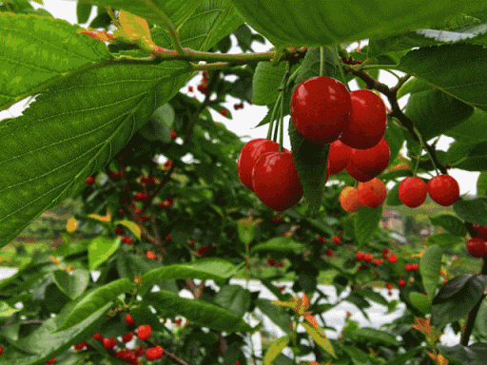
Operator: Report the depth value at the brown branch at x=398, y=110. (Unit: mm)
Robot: Approximately 209 mm
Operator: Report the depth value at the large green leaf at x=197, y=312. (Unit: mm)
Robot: Approximately 320 mm
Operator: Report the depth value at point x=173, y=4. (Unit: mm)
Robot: Approximately 132 mm
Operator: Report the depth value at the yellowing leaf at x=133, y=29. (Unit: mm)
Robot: Approximately 140 mm
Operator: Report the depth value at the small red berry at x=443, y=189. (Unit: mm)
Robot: Approximately 244 mm
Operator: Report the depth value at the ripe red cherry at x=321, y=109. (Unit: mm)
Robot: Approximately 140 mm
